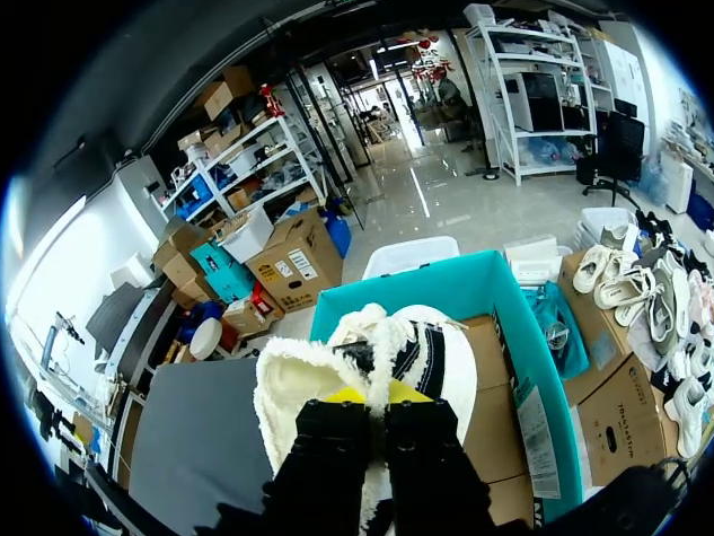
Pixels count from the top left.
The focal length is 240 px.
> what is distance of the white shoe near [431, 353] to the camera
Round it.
13 centimetres.
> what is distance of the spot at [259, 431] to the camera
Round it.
33 centimetres.
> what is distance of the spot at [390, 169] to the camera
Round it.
365 centimetres.
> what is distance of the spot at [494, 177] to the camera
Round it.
222 centimetres.
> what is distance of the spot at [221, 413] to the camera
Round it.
39 centimetres.
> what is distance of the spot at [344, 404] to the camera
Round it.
8 centimetres.
